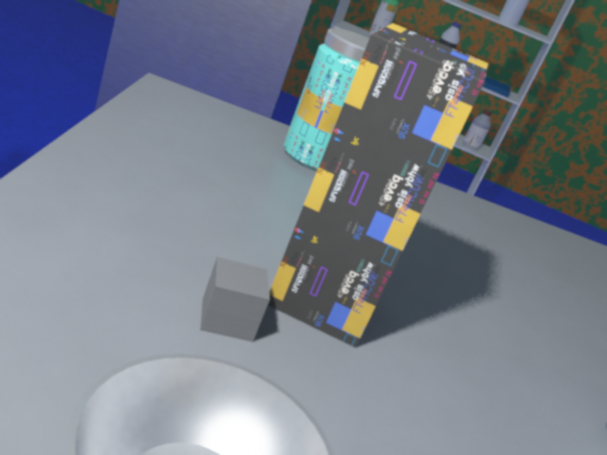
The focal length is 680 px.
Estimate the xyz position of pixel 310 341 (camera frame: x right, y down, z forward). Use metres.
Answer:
(0.005, 0.075, 0.444)

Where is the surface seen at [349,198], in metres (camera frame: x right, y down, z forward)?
(0.028, -0.018, 0.418)

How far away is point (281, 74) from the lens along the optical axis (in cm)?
182.4

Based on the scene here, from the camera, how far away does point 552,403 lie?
48.0 cm

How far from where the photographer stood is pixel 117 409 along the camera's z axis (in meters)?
0.310

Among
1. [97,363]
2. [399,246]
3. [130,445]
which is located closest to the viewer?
[130,445]

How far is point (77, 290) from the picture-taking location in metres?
0.406

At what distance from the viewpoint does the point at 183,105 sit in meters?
0.738

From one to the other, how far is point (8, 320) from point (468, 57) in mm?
311

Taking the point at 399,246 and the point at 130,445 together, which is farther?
the point at 399,246

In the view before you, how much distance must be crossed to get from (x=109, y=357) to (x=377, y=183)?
183 millimetres

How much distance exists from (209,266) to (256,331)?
8.0 centimetres

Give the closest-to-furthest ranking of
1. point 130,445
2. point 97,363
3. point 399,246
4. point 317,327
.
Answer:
point 130,445, point 97,363, point 399,246, point 317,327

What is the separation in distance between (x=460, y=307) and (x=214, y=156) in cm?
26.7

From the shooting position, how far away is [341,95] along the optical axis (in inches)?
26.10

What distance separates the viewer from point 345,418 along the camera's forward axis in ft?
1.282

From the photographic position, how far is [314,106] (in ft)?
2.219

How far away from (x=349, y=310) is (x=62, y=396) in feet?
0.618

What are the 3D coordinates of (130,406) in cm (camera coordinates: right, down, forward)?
(-8.1, 8.3, 31.7)

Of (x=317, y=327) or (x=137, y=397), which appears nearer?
(x=137, y=397)

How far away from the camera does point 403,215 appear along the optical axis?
41.2 cm

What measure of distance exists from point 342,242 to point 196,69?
59.51 inches
